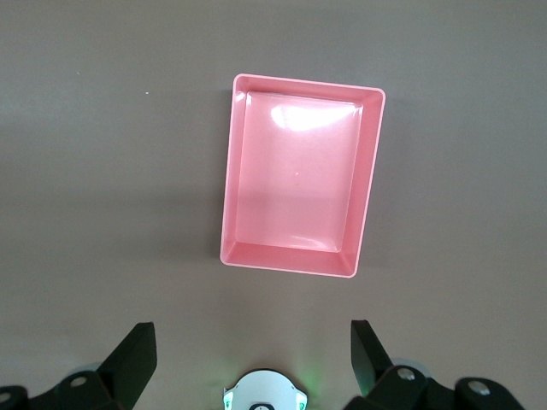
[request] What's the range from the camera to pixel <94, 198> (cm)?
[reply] 66.6
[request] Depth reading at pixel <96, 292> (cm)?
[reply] 71.1
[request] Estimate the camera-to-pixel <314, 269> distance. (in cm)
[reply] 59.7
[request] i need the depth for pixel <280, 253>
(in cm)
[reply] 64.8
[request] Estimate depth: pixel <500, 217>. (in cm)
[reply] 65.1
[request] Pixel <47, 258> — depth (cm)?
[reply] 69.7
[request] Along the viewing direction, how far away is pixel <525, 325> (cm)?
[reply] 70.0
